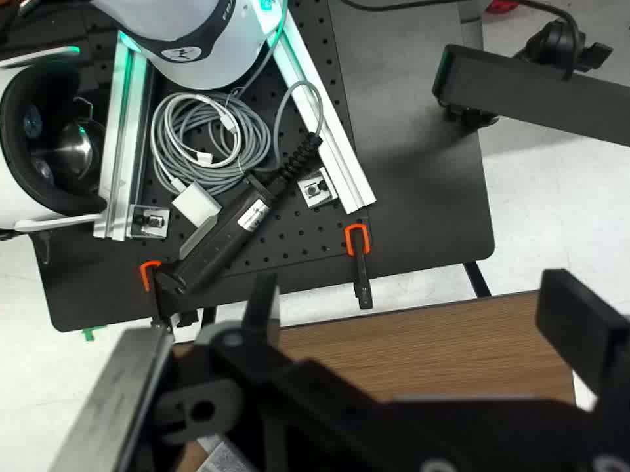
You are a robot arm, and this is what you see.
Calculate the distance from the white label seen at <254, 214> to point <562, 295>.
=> ~18.7 inches
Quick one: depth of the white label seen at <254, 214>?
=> ~23.3 inches
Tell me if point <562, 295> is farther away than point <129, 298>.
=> nope
